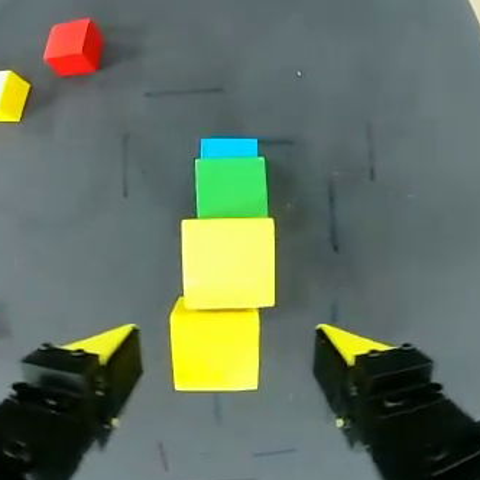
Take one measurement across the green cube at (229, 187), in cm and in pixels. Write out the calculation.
Real span ≈ 2.9 cm
Edges: (197, 187), (266, 187)
Span in pixels = 266 − 197 = 69 px
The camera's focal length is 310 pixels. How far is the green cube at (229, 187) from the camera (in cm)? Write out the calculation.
Distance from the camera = focal length × real span ÷ span in pixels = 310 × 2.9 ÷ 69 = 13.0 cm
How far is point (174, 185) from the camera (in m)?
0.184
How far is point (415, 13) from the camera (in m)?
0.196
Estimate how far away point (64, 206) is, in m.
0.180
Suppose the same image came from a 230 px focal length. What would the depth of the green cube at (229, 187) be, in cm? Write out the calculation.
Distance from the camera = focal length × real span ÷ span in pixels = 230 × 2.9 ÷ 69 = 9.7 cm
